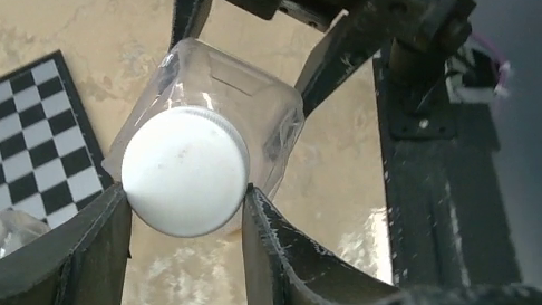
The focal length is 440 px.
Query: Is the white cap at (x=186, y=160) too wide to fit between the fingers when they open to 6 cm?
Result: no
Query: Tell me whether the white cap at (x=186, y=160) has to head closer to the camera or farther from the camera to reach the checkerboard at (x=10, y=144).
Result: farther
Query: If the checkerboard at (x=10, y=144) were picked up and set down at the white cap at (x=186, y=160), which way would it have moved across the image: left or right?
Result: right
